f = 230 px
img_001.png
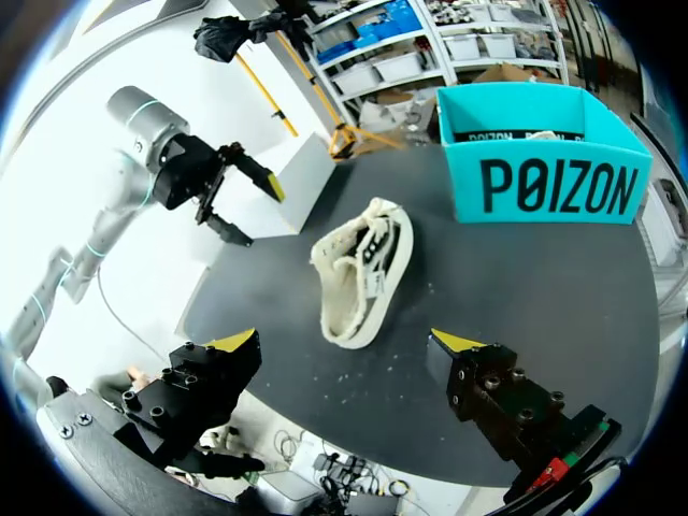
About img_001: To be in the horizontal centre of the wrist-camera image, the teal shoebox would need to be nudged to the left.
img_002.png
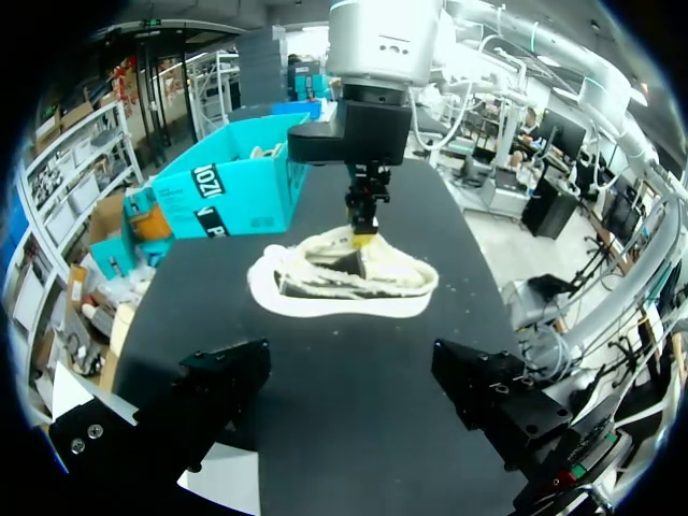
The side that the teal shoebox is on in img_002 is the left.
